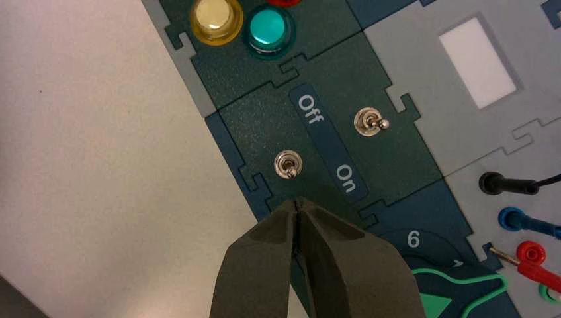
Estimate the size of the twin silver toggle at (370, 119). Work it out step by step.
Actual span ≈ 1.6 cm
Opposite edges: (355, 129), (381, 114)
Span in the image = √((381 − 355)² + (129 − 114)²) = 30 px
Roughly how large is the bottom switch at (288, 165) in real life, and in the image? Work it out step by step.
Actual span ≈ 1.7 cm
Opposite edges: (288, 150), (288, 179)
Span in the image = 179 − 150 = 29 px
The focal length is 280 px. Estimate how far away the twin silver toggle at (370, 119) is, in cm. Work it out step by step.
Depth = focal length × actual span ÷ span in the image = 280 × 1.6 ÷ 30 = 14.9 cm
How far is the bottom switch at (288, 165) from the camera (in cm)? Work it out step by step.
Depth = focal length × actual span ÷ span in the image = 280 × 1.7 ÷ 29 = 16.4 cm
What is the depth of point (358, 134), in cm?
16.5
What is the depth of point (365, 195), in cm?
16.5
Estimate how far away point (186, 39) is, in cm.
17.3
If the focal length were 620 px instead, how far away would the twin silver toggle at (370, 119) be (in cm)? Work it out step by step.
Depth = focal length × actual span ÷ span in the image = 620 × 1.6 ÷ 30 = 33.1 cm
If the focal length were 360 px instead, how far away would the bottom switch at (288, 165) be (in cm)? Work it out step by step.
Depth = focal length × actual span ÷ span in the image = 360 × 1.7 ÷ 29 = 21.1 cm
